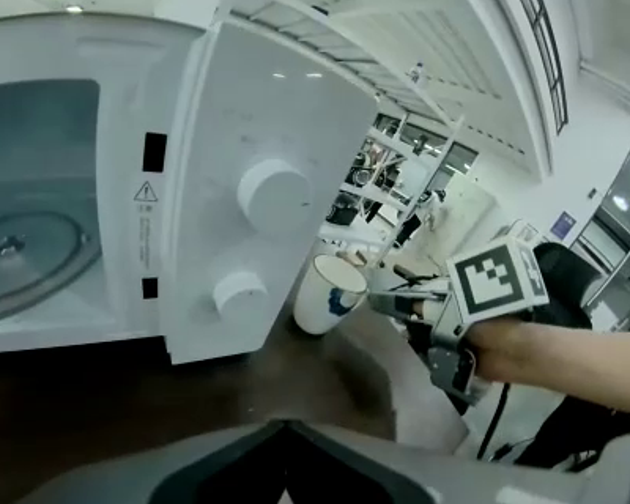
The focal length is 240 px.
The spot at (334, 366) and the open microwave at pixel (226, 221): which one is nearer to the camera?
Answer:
the open microwave at pixel (226, 221)
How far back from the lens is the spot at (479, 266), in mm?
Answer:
198 millimetres
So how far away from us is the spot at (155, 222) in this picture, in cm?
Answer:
13.5 centimetres
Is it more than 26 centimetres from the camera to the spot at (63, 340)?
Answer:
no
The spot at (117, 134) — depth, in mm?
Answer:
99 millimetres
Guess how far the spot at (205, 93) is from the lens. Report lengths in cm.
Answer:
9.3 centimetres
